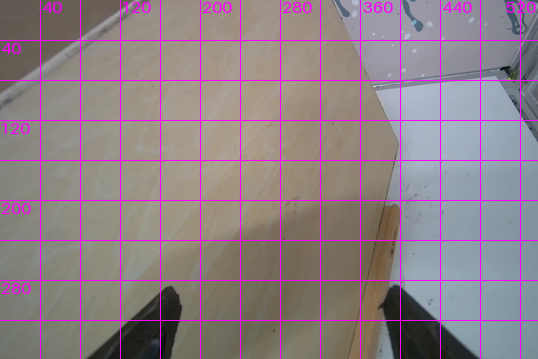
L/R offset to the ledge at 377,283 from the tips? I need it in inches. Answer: 4.2 inches to the right or so.
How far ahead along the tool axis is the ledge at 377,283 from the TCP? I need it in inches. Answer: The ledge at 377,283 is 4.3 inches ahead.
